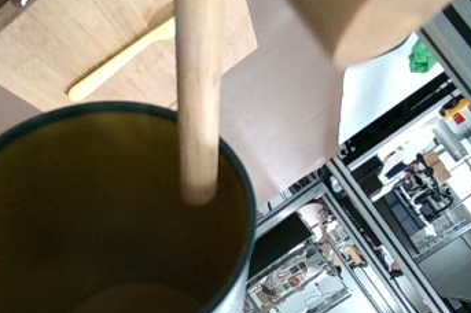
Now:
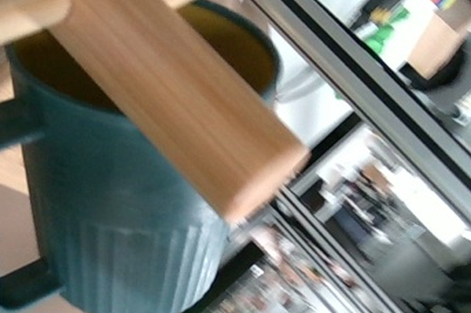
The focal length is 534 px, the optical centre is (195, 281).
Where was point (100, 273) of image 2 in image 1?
moved
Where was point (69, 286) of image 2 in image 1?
moved
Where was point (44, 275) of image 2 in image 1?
moved
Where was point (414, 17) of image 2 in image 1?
out of view
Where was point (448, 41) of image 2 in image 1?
out of view
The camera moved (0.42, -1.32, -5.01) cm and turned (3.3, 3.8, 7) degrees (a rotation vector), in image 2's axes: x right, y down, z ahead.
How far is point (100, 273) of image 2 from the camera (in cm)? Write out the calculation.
Same point in image 1: it moved, so can't triangulate
Estimated depth ≈ 17.7 cm
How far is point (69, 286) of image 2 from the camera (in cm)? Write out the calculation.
Same point in image 1: it moved, so can't triangulate
Estimated depth ≈ 18.9 cm
